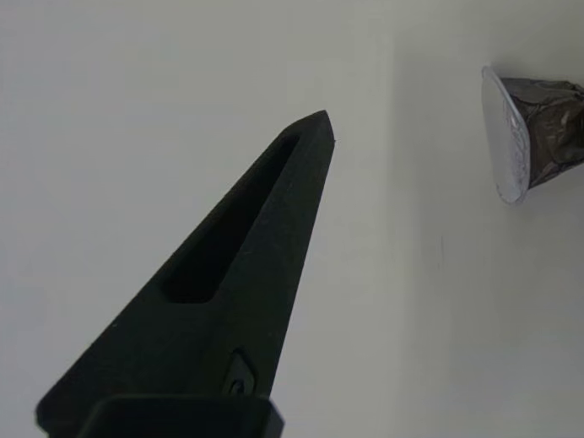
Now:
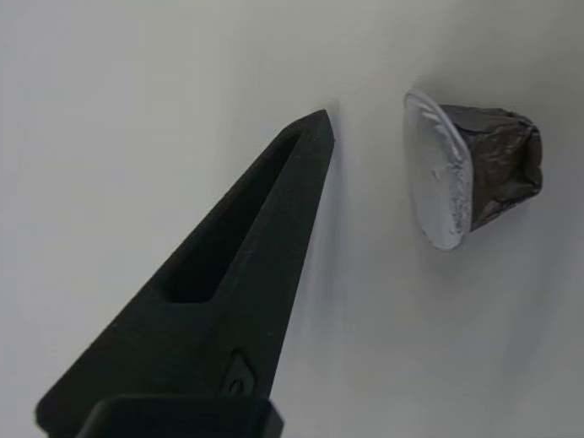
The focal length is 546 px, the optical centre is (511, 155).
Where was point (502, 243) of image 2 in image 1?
[570, 199]
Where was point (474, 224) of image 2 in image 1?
[533, 182]
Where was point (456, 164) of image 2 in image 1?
[514, 131]
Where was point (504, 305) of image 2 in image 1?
[572, 253]
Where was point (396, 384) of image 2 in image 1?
[482, 311]
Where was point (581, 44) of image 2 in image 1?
out of view
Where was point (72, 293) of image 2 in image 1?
hidden
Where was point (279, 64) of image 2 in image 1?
[383, 41]
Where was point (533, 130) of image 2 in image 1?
out of view
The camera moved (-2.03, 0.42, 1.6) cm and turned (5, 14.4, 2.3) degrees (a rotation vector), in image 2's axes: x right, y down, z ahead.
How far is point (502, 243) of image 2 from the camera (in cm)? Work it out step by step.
Same point in image 1: (570, 199)
Lens distortion: small
Without the rotation = (570, 199) rotated by (-5, -14.4, -2.3) degrees = (435, 248)
Disparity in x = 435 - 502 = -67 px
Pixels from centre = 435 - 511 = -76 px
Depth = (focal length · move right - pixels from centre · move ahead) / disparity = (546 · (-2.03) - (-76) · 1.6) / (-67) = (-1108.38 - (-121.6)) / (-67) = -986.78 / (-67) = 14.7 cm
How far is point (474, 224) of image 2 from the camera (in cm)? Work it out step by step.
Same point in image 1: (533, 182)
Lens distortion: small
Without the rotation = (533, 182) rotated by (-5, -14.4, -2.3) degrees = (396, 233)
Disparity in x = 396 - 474 = -78 px
Pixels from centre = 396 - 511 = -115 px
Depth = (focal length · move right - pixels from centre · move ahead) / disparity = (546 · (-2.03) - (-115) · 1.6) / (-78) = (-1108.38 - (-184)) / (-78) = -924.38 / (-78) = 11.9 cm
